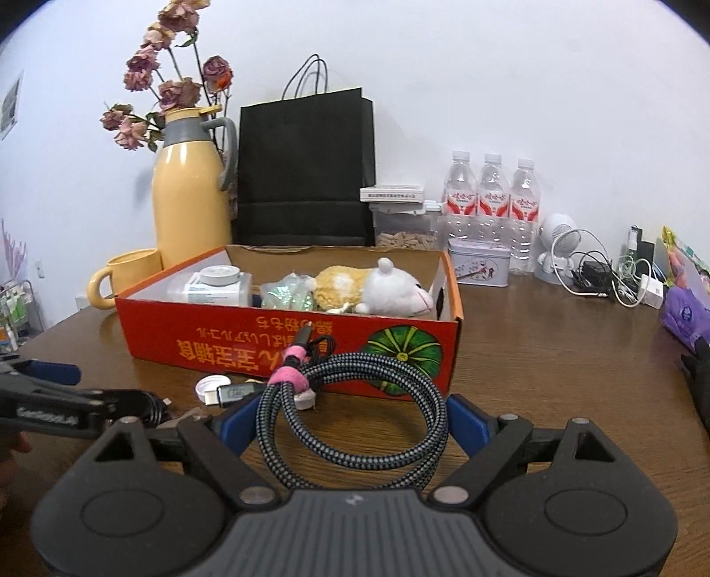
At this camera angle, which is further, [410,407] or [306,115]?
[306,115]

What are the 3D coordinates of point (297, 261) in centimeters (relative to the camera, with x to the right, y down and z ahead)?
(-8.2, -8.3, 45.9)

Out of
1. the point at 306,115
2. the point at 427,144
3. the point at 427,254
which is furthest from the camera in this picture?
the point at 427,144

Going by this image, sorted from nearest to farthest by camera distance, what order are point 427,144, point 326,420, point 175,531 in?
point 175,531 < point 326,420 < point 427,144

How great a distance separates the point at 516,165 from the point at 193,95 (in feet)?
2.055

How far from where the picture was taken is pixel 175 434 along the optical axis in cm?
8.1

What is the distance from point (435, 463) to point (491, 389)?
163 mm

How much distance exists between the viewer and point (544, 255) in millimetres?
558

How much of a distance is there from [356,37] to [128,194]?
0.760 m

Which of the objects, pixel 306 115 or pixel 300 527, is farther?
pixel 306 115

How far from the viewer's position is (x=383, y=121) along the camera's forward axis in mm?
566

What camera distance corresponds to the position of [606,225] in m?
0.528

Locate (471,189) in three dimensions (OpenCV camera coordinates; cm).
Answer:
(21.3, -24.0, 54.7)

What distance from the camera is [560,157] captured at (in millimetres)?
504

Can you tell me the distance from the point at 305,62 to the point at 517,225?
525 mm

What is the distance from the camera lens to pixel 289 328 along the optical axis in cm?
23.8

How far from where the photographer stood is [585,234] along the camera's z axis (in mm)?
533

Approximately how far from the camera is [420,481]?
0.115 meters

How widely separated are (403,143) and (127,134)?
550mm

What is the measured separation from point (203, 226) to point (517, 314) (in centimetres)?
49.0

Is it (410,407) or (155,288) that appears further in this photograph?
(155,288)

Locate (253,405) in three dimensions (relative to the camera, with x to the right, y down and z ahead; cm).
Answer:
(-4.1, 3.4, 12.4)

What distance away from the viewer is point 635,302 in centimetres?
45.3
